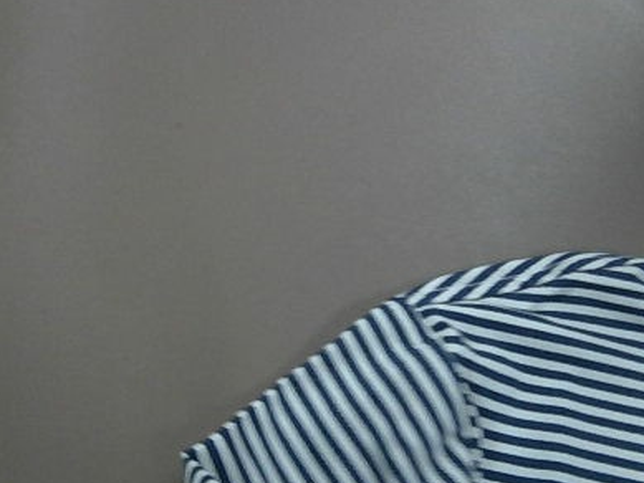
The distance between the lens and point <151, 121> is 29.1 cm.
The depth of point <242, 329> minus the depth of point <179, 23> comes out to -5.9 cm.
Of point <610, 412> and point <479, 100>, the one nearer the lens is point <610, 412>.
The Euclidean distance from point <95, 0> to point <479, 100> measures 15.9 cm.
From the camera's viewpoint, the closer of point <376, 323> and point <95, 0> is point <376, 323>.
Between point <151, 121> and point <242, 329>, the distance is 9.0 cm.
